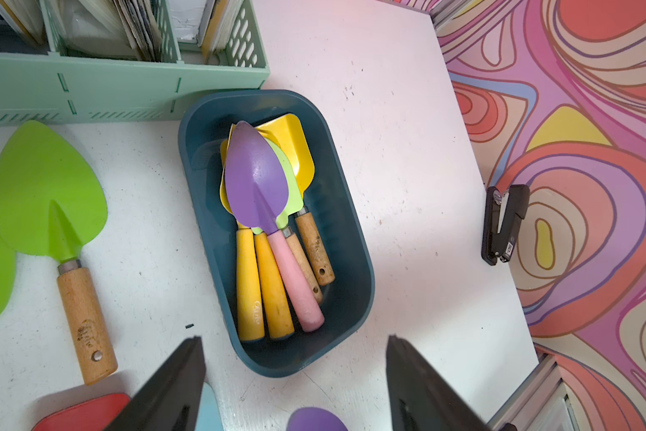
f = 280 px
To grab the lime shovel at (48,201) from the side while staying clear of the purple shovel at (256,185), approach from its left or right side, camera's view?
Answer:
left
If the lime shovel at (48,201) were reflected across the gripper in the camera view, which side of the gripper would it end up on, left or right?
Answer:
right
